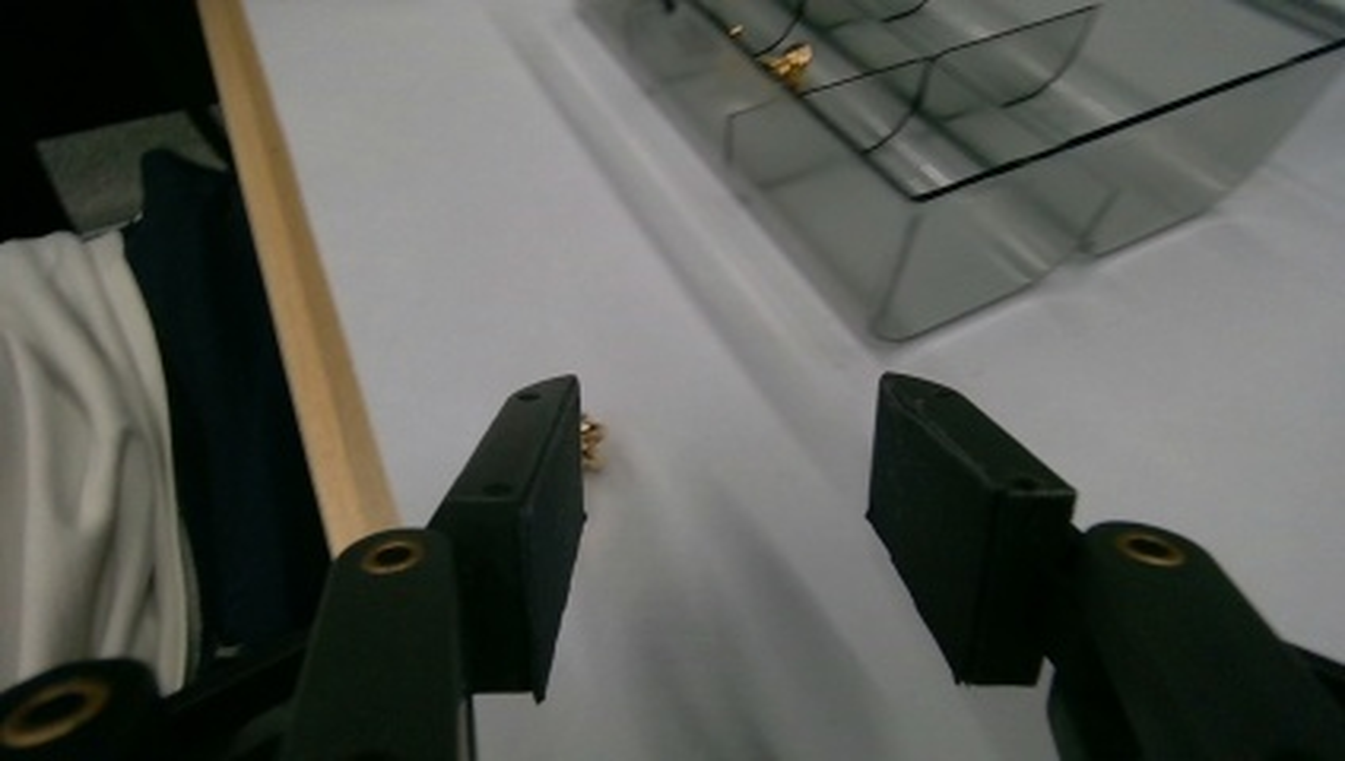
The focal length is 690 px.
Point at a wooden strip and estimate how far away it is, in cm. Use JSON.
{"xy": [356, 505], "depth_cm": 13.4}
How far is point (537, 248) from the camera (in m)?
0.174
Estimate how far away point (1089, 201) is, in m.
0.143
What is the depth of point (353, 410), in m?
0.147
